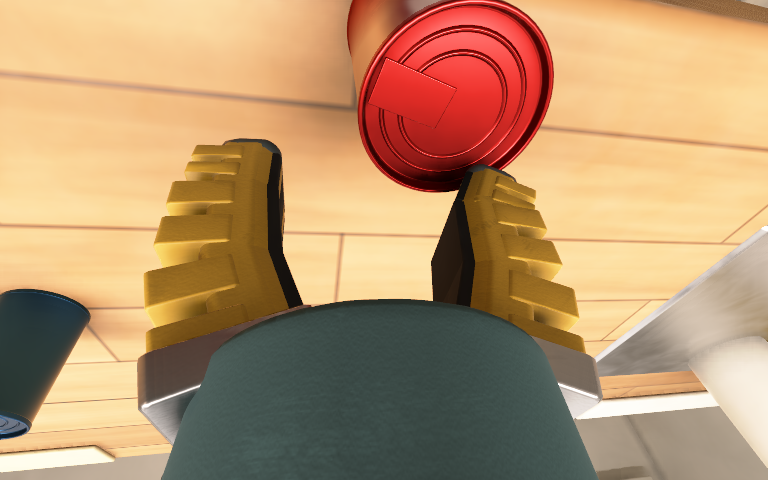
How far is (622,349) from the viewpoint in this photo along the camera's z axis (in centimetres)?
49.5

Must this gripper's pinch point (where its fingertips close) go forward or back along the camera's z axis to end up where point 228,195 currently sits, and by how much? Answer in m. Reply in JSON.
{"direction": "back", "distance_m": 0.034}

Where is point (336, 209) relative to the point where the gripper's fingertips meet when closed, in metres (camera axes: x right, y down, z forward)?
(-0.029, -0.010, 0.126)

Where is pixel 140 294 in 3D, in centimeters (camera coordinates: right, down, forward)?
(-20.6, 4.6, 28.4)

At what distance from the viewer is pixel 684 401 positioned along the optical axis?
74.3 cm

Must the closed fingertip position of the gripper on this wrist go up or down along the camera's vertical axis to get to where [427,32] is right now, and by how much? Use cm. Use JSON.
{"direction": "up", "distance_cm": 4.5}

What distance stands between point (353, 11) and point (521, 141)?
0.314 ft

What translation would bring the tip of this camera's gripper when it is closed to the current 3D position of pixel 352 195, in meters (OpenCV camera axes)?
(-0.017, -0.019, 0.119)

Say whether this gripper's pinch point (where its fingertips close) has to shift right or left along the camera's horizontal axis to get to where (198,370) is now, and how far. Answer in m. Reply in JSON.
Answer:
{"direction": "left", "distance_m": 0.023}

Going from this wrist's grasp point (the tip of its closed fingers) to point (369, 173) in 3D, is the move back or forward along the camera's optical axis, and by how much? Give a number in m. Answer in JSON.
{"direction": "forward", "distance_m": 0.107}

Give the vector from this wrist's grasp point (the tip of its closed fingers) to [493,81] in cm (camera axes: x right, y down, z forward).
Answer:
(3.9, -3.7, -1.4)

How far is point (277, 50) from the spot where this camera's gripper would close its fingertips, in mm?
106

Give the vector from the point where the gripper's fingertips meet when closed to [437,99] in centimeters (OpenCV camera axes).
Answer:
(2.2, -3.1, -1.4)

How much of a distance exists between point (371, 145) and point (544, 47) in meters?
0.06

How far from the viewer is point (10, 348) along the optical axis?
9.22 inches

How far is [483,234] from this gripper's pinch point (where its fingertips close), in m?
0.04

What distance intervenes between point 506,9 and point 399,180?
58 millimetres

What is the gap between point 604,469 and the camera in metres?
2.13

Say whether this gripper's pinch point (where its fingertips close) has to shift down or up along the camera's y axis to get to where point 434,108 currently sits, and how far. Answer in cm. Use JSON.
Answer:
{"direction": "up", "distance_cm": 2.9}

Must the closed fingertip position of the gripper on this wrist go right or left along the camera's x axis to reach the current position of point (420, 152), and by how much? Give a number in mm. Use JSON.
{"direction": "right", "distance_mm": 18}
